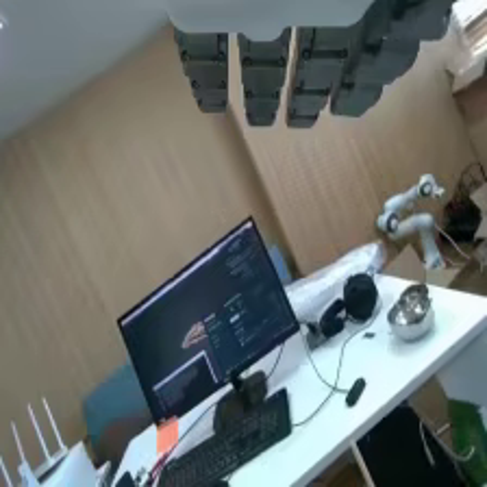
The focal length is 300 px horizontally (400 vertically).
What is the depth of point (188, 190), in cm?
266.0
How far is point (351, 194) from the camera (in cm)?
257.2
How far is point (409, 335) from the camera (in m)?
0.731
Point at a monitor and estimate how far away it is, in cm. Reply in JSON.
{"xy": [229, 307], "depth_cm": 98.4}
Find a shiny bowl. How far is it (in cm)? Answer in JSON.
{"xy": [414, 316], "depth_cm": 74.1}
